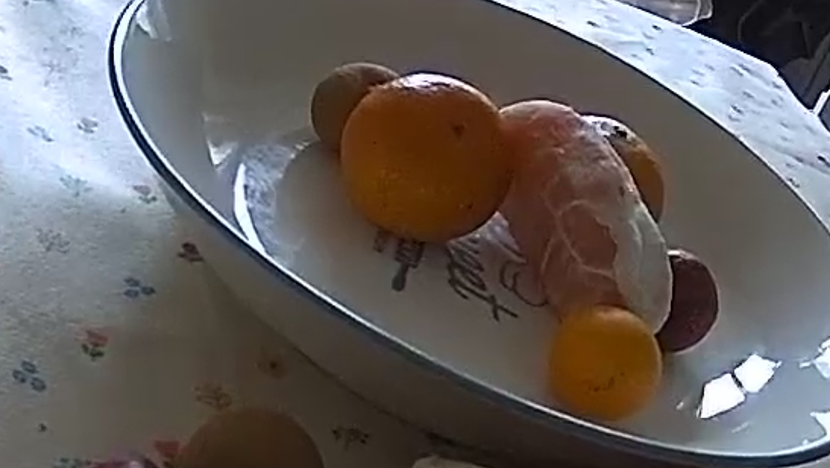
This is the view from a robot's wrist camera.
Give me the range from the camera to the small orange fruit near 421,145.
26.7 cm

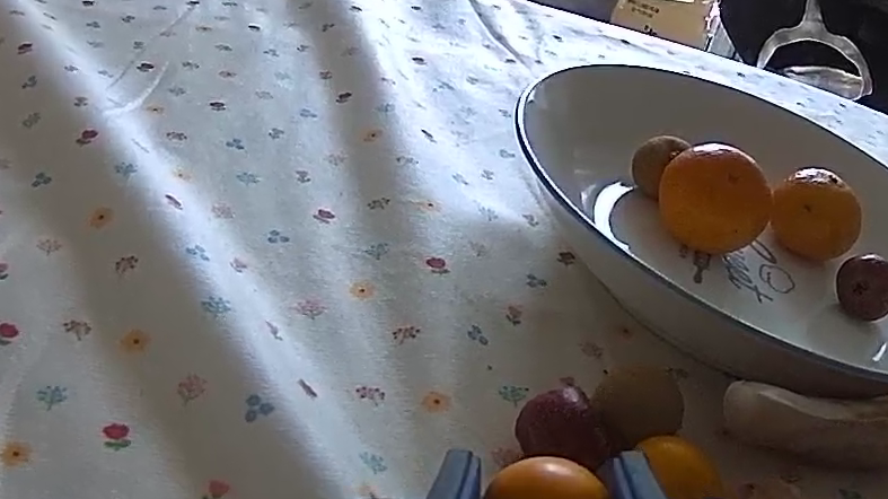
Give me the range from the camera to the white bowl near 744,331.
22.8 cm

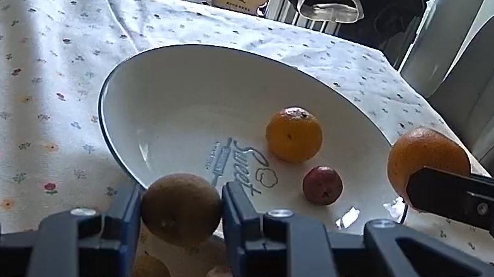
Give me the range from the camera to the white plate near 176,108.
33.2 cm

